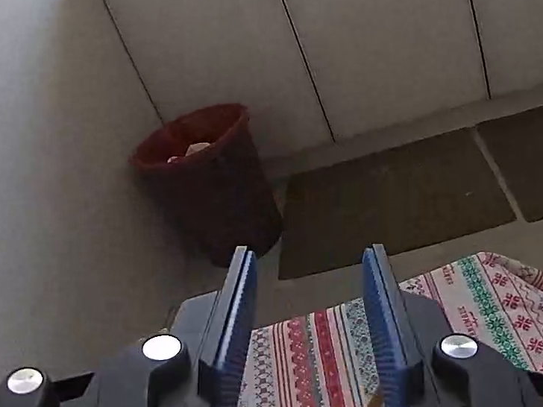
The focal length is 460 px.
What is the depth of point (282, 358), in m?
0.423
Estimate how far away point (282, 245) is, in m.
1.005
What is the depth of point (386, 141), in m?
1.150
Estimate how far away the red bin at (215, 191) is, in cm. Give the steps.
Real size ≈ 22.7 cm
Edges: (162, 204), (263, 171)
Apparent size = √((263 - 162)² + (204 - 171)²) = 106 px
Depth = focal length × real size / apparent size = 460 × 22.7 / 106 = 98.5 cm
